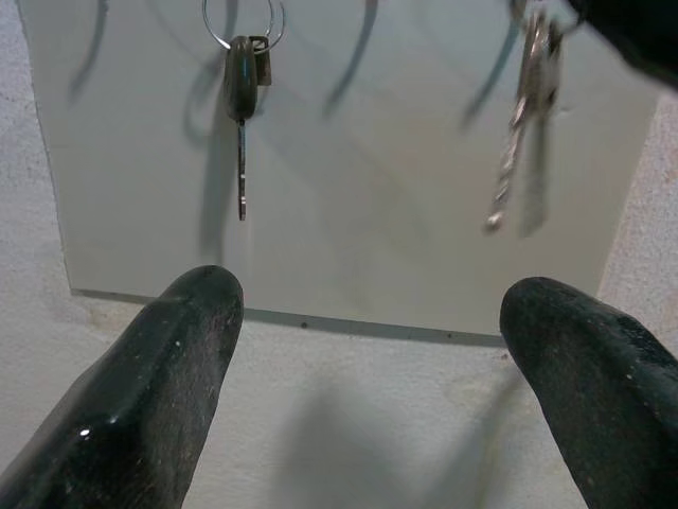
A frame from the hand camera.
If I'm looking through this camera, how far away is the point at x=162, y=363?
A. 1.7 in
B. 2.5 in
B
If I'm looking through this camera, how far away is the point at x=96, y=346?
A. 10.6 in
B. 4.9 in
A
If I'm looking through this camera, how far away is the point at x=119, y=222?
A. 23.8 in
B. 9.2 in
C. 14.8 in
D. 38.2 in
B
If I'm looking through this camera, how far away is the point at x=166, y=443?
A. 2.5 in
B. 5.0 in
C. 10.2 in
A
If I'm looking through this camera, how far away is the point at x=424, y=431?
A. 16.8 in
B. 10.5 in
B
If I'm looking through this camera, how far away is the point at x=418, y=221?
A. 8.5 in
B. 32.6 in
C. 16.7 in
A
